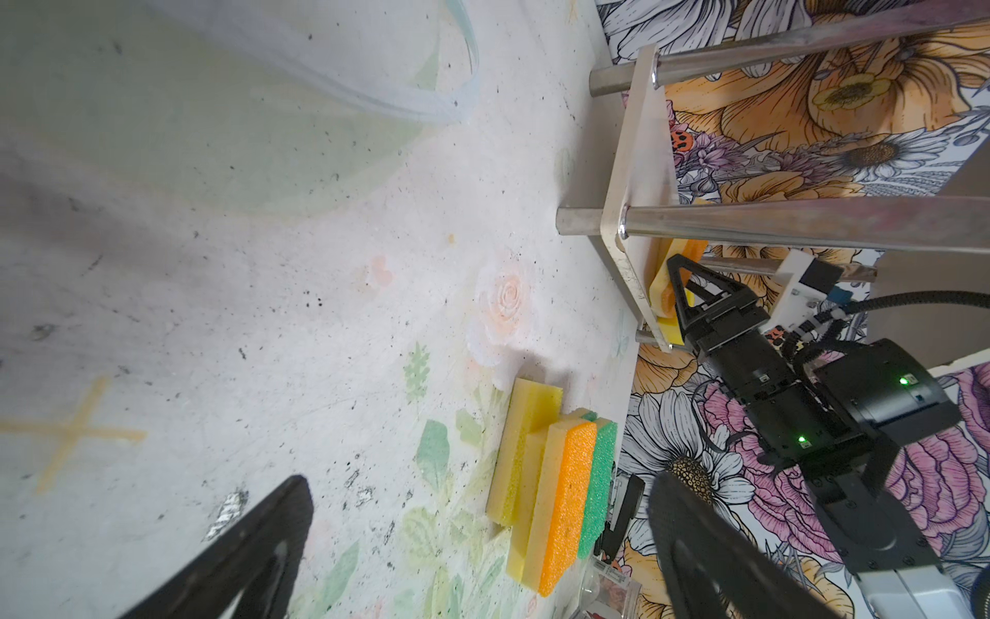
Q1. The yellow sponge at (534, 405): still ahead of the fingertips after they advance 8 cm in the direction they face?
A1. Yes.

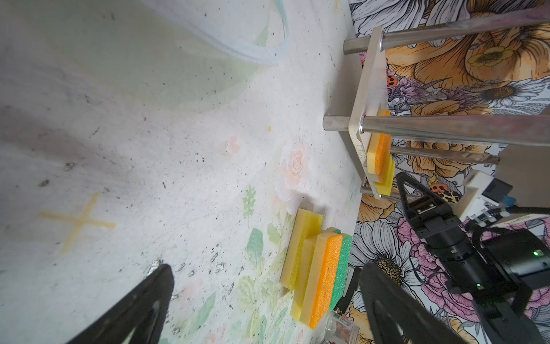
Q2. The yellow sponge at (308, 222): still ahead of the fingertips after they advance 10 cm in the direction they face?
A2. Yes.

